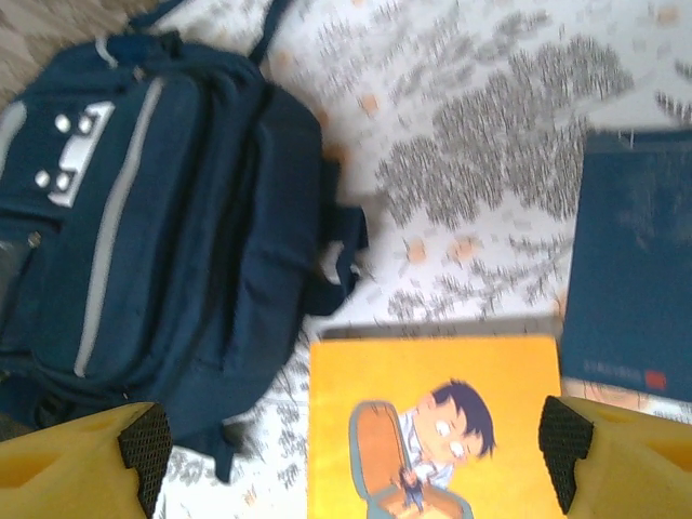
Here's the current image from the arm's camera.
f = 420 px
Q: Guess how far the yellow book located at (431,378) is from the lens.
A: 0.226 m
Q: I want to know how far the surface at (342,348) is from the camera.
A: 0.257 m
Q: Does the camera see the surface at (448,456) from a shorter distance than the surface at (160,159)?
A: Yes
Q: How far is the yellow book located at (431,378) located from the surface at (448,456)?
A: 0.039 m
